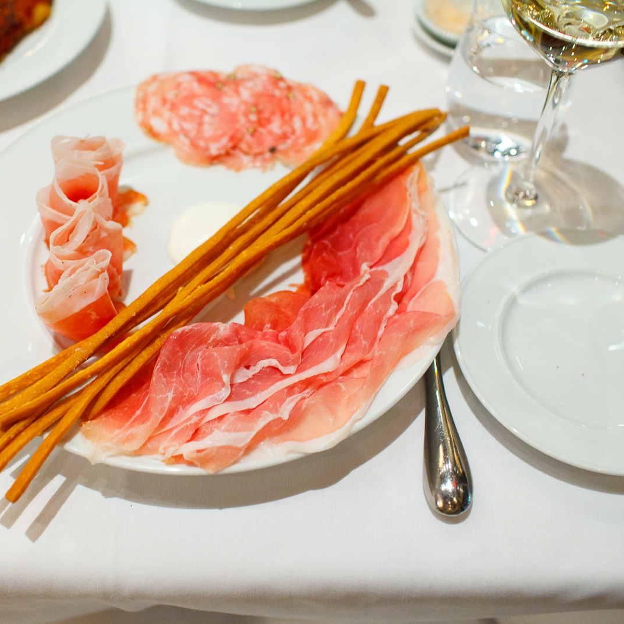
* **closer: pixel column 155, row 206 or the bundle of breadsticks:** The bundle of breadsticks
* **lens-to-folded prosciutto slice located at column 298, row 342 distance:** 37 cm
* **pixel column 369, row 458 camera depth:** 36 cm
* **camera proximity pixel column 155, row 102 vs pixel column 255, row 23:** Pixel column 155, row 102
